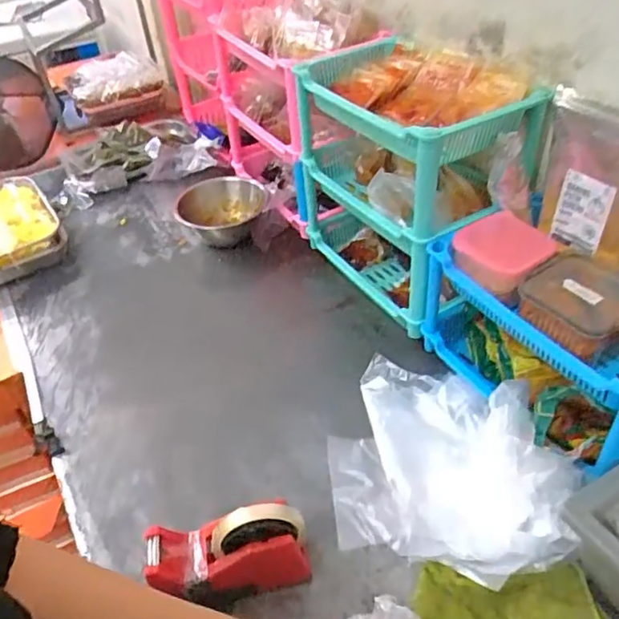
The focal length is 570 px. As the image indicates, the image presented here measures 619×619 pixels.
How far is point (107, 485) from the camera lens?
69.9cm

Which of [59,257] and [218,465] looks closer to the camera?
[218,465]

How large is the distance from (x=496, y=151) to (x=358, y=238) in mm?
375

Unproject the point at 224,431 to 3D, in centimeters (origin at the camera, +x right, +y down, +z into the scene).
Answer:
(-11.7, 16.8, 78.4)

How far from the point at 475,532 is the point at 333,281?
483 millimetres

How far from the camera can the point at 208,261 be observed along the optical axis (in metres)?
1.088

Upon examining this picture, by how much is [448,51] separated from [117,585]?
754 mm

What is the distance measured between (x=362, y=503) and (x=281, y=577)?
0.431 ft

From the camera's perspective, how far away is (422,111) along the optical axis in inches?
30.22

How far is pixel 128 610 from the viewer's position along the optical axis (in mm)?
386

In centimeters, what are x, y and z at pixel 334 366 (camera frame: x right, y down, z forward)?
(3.7, 8.4, 83.8)

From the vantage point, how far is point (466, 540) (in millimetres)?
618

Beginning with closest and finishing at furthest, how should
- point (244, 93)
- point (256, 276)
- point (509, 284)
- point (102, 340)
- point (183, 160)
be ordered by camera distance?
1. point (509, 284)
2. point (102, 340)
3. point (256, 276)
4. point (244, 93)
5. point (183, 160)

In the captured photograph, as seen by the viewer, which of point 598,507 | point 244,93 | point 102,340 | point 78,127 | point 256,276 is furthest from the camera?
point 78,127

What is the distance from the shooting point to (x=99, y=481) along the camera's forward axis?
71.2 cm

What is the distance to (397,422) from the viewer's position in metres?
0.761

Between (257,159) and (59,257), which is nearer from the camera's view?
(59,257)

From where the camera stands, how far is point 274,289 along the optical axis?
100.9 centimetres

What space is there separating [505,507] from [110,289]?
76.4 centimetres

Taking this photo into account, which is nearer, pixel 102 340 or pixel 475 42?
pixel 475 42

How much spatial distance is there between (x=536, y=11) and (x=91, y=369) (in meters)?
0.787

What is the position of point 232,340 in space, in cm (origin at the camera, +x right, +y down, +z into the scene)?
(-12.7, 5.1, 93.8)

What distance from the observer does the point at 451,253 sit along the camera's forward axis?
0.699 meters
